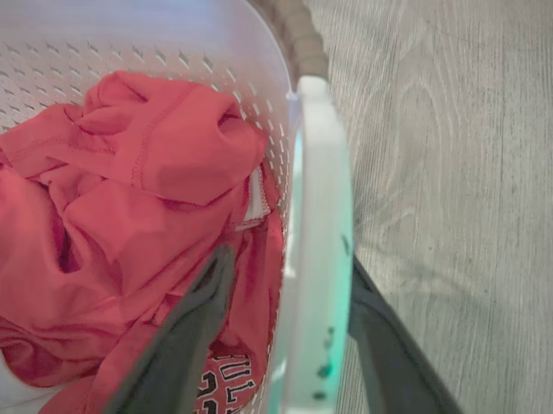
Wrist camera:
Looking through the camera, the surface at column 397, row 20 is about 245 mm away.
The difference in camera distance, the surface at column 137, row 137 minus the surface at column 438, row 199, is -87 mm.
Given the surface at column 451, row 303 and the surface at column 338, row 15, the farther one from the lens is the surface at column 338, row 15.
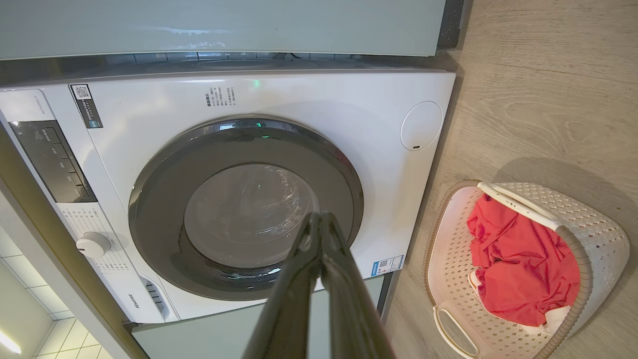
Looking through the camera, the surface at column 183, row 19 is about 373 mm away.
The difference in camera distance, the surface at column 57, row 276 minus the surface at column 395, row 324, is -482 mm.
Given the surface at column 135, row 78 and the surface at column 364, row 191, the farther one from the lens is the surface at column 364, row 191.
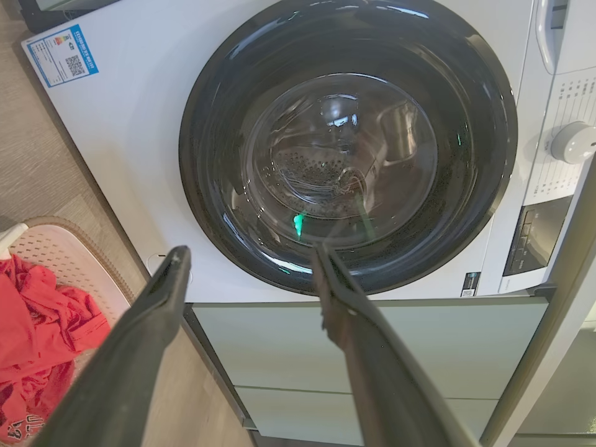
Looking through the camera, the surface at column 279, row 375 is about 926 mm away.
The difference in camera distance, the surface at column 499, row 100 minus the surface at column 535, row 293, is -254 mm.
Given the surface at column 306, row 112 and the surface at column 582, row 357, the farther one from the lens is the surface at column 582, row 357.
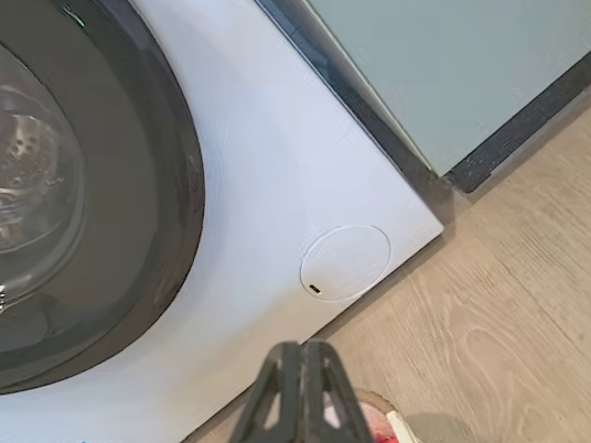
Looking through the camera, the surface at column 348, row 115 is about 533 mm away.
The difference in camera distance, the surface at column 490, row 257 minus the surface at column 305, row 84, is 118 mm.
